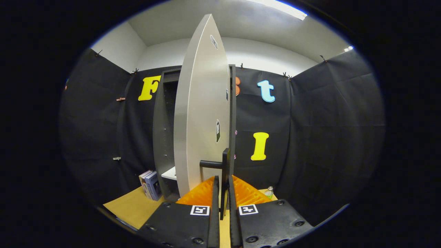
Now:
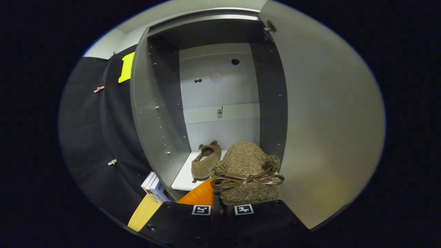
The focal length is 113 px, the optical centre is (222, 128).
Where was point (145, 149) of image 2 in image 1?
[154, 148]
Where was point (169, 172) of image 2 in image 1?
[162, 167]
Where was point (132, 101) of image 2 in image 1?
[153, 122]
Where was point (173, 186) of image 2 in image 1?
[162, 174]
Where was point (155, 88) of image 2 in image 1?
[166, 117]
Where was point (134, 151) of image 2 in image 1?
[138, 155]
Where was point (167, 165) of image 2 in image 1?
[163, 163]
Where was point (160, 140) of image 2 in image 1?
[162, 147]
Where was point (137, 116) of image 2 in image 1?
[154, 131]
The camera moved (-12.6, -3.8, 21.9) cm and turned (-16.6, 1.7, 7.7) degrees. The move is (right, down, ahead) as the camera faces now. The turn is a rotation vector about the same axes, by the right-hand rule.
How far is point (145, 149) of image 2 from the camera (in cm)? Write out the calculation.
Match in image 1: (154, 148)
Lens distortion: too large to triangulate
Depth by eye ≈ 21.9 cm
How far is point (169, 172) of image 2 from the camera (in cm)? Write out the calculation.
Match in image 1: (162, 167)
Lens distortion: too large to triangulate
Depth by eye ≈ 30.0 cm
